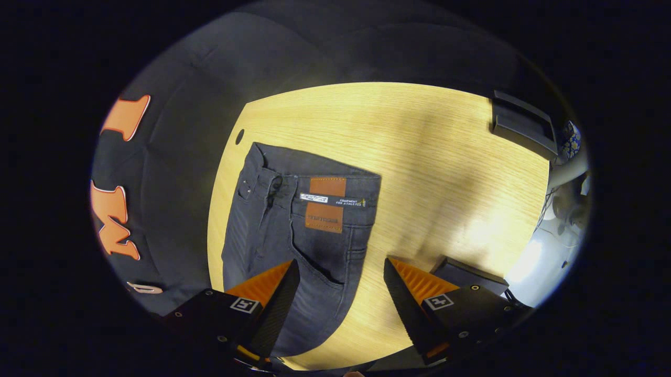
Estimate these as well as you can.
In the depth comparison of the waist near (362, 189) and pixel (305, 234), the closer one is the waist near (362, 189).
Of pixel (467, 138) and pixel (399, 97), the one in front from the camera's view is pixel (467, 138).
Pixel (306, 106) appears at a camera distance of 0.239 metres.
